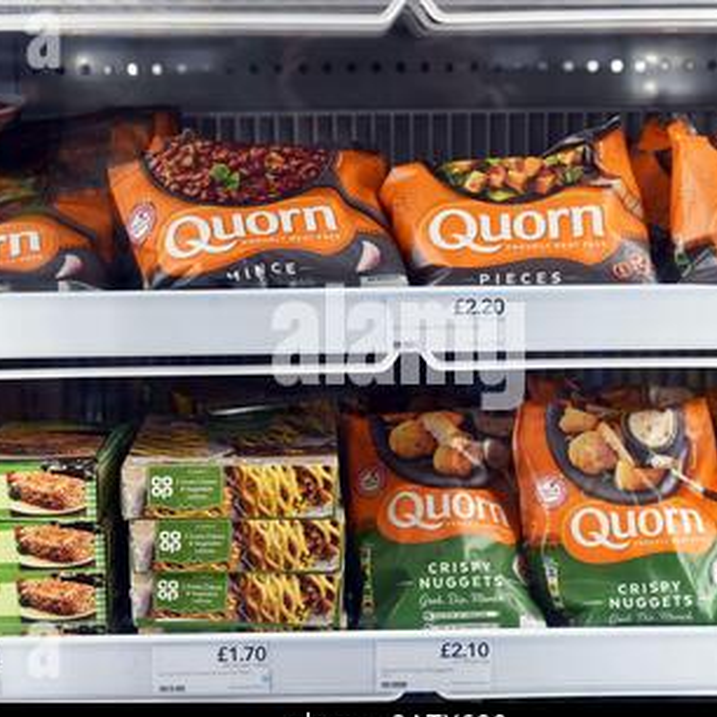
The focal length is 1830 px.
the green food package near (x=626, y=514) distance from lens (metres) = 1.3
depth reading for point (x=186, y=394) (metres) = 1.4
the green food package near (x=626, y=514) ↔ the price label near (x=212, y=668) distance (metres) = 0.3
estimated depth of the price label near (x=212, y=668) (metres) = 1.2
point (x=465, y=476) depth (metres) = 1.3
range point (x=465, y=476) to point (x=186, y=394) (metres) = 0.2
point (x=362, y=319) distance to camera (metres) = 1.2
